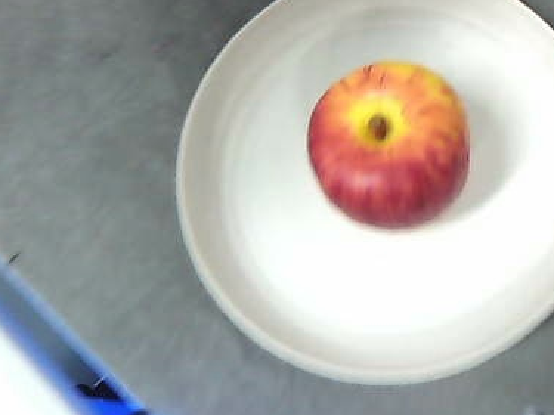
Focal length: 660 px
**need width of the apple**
around 6.7 centimetres

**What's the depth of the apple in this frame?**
around 26.9 centimetres

